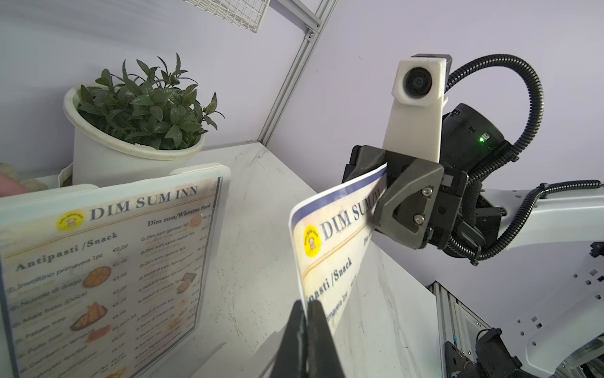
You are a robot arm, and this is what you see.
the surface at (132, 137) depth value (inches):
12.0
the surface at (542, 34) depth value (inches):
19.7
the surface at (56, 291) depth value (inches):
6.2
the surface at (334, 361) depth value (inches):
2.6
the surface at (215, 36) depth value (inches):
19.1
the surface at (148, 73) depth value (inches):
12.9
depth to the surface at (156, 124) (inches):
12.4
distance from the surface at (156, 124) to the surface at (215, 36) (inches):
10.8
